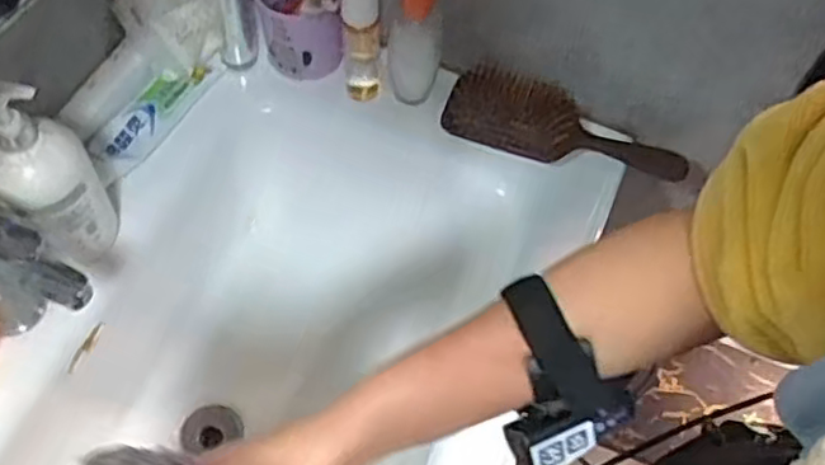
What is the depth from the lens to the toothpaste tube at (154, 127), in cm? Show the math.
Opposite edges: (95, 170), (218, 58)
Physical size across the view ≈ 16.0 cm
Size in the image = √((218 - 95)² + (170 - 58)²) = 166 px
Focal length ≈ 800 px
Depth = focal length × physical size / size in the image = 800 × 16.0 / 166 = 77.1 cm
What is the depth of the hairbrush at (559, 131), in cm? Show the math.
Opposite edges: (449, 94), (690, 166)
Physical size across the view ≈ 24.8 cm
Size in the image = √((690 - 449)² + (166 - 94)²) = 252 px
Depth = focal length × physical size / size in the image = 800 × 24.8 / 252 = 78.7 cm
